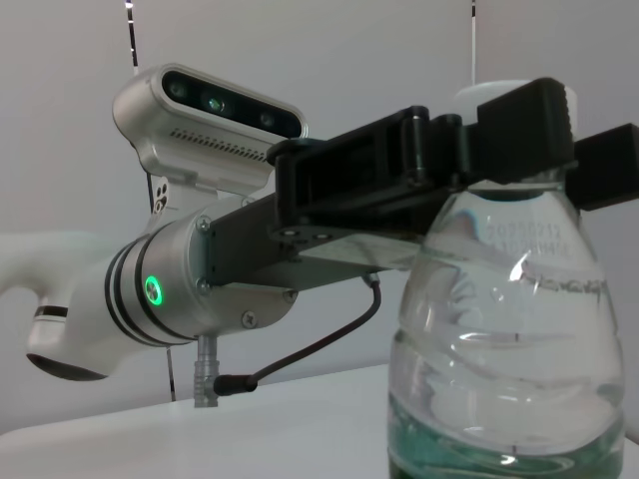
Question: Depth to the spot at (249,413), please. Answer in cm. A rough figure will do.
Answer: 67

Question: Guess how far the spot at (623,105) is from the lens. Answer in cm. A rough figure will do.
Answer: 56

Question: Let me know the depth of the spot at (420,20). Answer in cm. A rough figure will do.
Answer: 75

Question: What depth does the camera see the spot at (59,134) at? Answer in cm. A rough figure will do.
Answer: 65

Question: the depth at the spot at (257,132)? Answer in cm. A rough figure will do.
Answer: 26

Question: How much distance separates the camera from the spot at (590,23)? Answer in cm. A rough figure will do.
Answer: 59

Question: What's the range from the camera to the spot at (105,88)? Answer in cm. A rough figure will do.
Answer: 66

